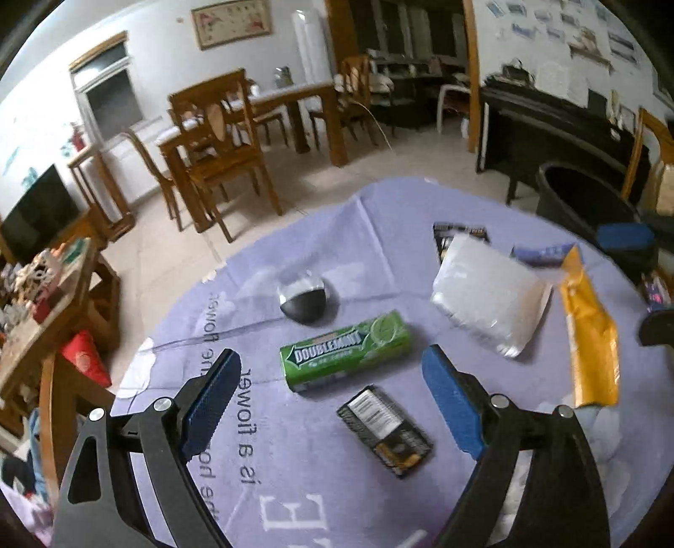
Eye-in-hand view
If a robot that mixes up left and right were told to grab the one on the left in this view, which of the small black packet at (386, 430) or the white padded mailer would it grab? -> the white padded mailer
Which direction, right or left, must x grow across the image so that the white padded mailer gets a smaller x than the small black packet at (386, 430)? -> left
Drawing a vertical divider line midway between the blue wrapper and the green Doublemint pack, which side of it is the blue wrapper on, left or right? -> right
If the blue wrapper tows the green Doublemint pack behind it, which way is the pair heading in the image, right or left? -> right
